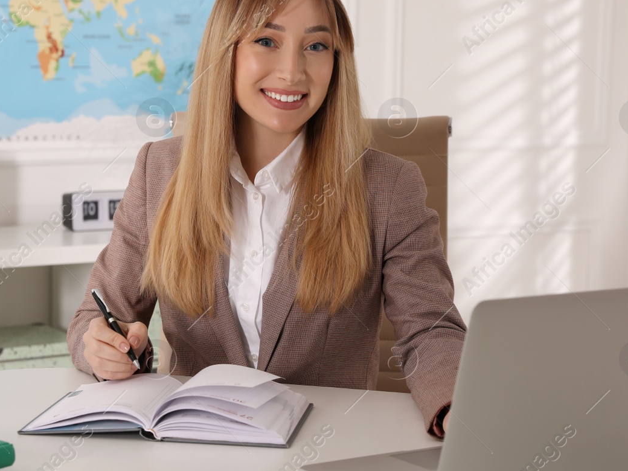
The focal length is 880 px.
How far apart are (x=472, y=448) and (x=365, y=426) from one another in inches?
15.5

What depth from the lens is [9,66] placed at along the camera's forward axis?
9.15ft

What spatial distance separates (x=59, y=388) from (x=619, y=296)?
863mm

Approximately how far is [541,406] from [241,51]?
37.4 inches

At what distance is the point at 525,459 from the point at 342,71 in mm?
941

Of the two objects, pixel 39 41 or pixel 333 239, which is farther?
pixel 39 41

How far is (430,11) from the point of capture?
3.45m

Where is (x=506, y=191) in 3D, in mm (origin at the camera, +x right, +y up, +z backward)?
(802, 183, -3713)

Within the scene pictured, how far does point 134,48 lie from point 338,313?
5.74 ft

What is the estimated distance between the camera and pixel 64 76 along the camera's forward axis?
2888 mm

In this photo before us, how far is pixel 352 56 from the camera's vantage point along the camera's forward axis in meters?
1.66

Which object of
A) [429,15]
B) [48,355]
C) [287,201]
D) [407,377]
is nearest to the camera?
[407,377]

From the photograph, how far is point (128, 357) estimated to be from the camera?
132 cm

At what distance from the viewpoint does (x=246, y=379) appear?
3.95 ft

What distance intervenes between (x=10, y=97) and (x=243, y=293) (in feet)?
5.24

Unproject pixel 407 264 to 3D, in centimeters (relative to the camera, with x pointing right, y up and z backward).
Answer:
(16, -5, -154)

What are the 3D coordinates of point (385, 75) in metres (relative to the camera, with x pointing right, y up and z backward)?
(0.27, 0.62, -3.41)

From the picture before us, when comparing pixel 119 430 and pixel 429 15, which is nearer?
pixel 119 430

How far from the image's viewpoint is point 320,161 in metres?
1.63

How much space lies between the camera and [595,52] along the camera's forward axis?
12.4ft

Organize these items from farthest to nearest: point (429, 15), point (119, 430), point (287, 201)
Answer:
1. point (429, 15)
2. point (287, 201)
3. point (119, 430)

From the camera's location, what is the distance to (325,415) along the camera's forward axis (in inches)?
49.3

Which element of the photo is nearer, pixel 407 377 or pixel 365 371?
pixel 407 377
